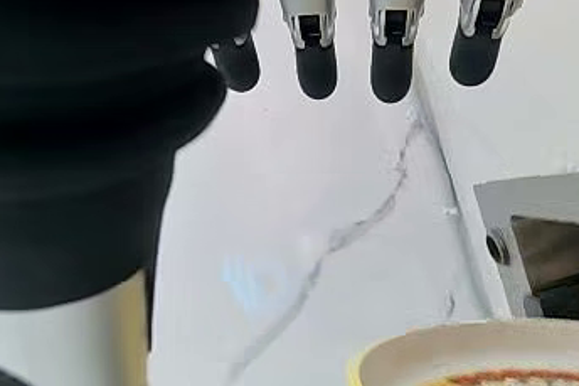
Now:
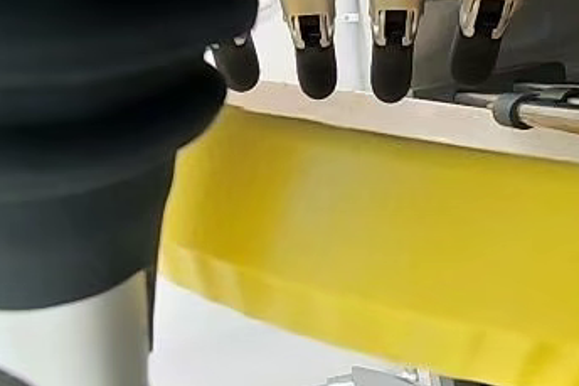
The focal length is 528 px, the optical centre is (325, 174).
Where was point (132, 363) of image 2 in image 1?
on the gripper
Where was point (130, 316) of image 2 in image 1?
on the gripper
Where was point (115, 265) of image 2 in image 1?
on the gripper
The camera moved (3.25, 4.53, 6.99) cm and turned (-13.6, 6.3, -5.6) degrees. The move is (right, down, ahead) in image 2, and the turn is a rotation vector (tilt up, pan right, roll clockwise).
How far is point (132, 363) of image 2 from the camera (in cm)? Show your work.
Match in image 1: it moves with the camera, so can't triangulate
Estimated depth ≈ 8.8 cm
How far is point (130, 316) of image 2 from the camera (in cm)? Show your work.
Match in image 1: it moves with the camera, so can't triangulate
Estimated depth ≈ 8.2 cm
